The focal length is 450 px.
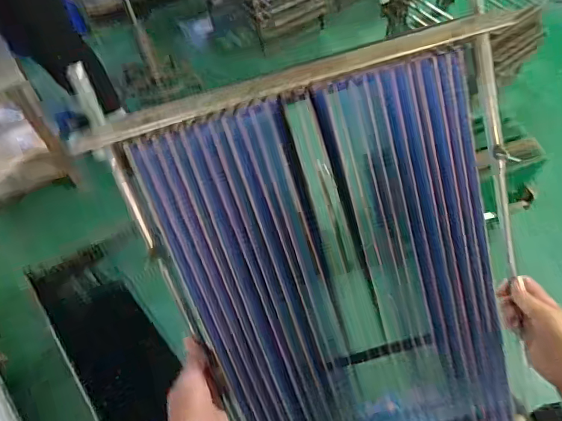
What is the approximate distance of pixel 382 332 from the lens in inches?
19.41

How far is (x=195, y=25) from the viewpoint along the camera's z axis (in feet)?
8.305

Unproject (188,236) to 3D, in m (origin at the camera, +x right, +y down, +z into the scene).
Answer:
(-0.089, 0.026, 0.458)

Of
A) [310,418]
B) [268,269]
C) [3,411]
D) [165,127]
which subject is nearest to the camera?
[165,127]

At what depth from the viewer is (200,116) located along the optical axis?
0.420m

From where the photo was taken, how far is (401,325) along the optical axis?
19.33 inches

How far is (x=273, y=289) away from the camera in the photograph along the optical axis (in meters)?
0.480

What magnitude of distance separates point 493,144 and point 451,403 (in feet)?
1.005

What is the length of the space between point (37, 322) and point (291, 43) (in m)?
1.537

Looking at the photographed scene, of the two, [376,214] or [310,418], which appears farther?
[310,418]

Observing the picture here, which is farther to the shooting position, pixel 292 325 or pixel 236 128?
pixel 292 325

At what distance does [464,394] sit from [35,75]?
181.6cm

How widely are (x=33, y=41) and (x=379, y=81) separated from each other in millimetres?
1696

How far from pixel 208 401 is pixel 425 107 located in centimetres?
37.8

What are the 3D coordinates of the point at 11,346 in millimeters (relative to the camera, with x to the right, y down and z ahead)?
(-813, 414, 1488)

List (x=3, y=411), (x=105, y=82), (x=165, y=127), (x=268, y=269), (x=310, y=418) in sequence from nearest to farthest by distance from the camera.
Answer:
1. (x=165, y=127)
2. (x=268, y=269)
3. (x=310, y=418)
4. (x=3, y=411)
5. (x=105, y=82)

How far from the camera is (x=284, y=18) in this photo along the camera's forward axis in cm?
204.3

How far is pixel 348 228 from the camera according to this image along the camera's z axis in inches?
18.01

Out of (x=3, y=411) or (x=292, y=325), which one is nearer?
(x=292, y=325)

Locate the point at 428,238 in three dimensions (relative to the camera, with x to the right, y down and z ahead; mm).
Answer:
(155, 29, 457)

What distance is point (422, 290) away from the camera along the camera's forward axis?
1.578 feet

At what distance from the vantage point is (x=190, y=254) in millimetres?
464

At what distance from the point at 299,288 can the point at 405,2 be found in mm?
1977
